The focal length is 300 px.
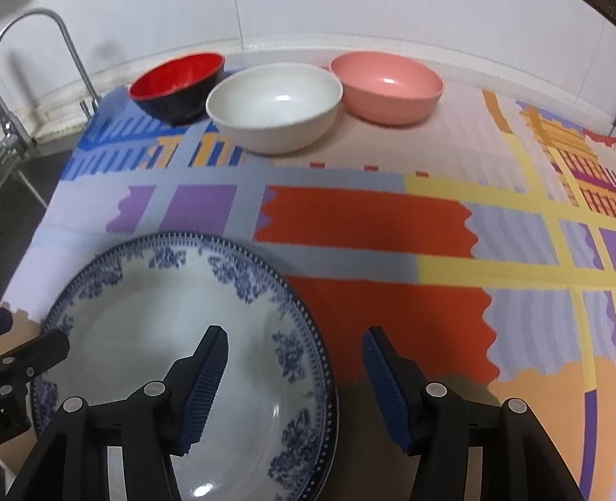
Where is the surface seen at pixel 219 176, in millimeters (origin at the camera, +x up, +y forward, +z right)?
(70, 264, -82)

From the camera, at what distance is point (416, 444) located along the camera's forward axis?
0.061 m

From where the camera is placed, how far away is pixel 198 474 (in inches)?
5.19

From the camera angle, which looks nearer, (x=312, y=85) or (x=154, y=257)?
(x=154, y=257)

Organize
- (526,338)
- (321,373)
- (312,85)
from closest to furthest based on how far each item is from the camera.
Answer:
(321,373) → (526,338) → (312,85)

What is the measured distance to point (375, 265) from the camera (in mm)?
210

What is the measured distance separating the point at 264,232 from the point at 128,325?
126 millimetres

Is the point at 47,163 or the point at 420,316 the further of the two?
the point at 47,163

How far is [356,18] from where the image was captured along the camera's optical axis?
0.307m

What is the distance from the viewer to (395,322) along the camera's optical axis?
0.187 m

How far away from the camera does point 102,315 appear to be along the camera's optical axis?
0.176m

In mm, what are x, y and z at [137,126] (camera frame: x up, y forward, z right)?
(169, 328, -229)

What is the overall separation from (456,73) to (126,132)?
47.7 centimetres

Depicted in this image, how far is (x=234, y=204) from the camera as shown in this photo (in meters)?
0.244

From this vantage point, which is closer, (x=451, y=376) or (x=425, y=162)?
(x=451, y=376)

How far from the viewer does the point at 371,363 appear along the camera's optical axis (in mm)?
101

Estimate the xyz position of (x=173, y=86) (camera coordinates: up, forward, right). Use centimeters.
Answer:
(21.9, 31.9, -17.5)

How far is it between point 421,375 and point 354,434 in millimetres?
97

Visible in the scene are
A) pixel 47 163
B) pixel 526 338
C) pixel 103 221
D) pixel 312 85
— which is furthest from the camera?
pixel 47 163

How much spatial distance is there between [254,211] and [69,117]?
0.502m

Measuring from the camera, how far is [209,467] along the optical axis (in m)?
0.136

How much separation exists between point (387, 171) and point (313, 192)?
0.074 m

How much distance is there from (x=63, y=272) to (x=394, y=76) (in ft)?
1.410
